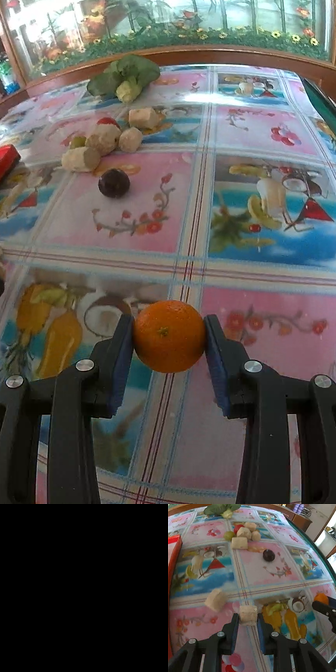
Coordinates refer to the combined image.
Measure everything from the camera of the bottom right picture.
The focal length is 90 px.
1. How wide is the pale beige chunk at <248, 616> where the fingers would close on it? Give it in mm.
22
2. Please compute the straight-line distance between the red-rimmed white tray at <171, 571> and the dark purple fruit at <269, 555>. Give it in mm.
191
